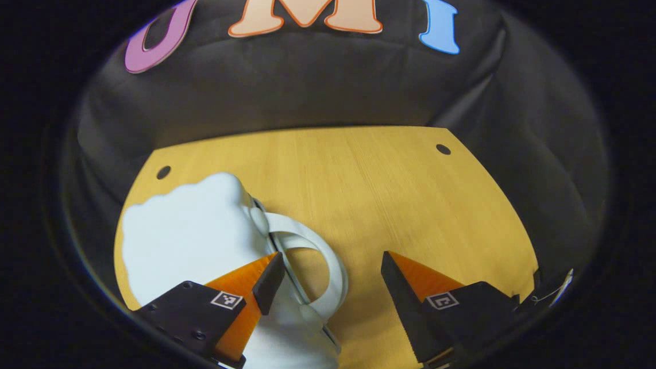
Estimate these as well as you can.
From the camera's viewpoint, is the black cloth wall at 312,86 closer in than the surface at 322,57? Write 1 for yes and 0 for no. 0
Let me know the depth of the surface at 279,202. 32.0 cm
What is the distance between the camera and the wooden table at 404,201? 32.8 cm
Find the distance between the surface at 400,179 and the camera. 36.9 cm
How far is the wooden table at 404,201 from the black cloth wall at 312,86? 35.3 cm
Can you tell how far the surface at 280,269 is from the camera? 12.7 cm
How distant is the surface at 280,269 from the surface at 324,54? 43.9 cm
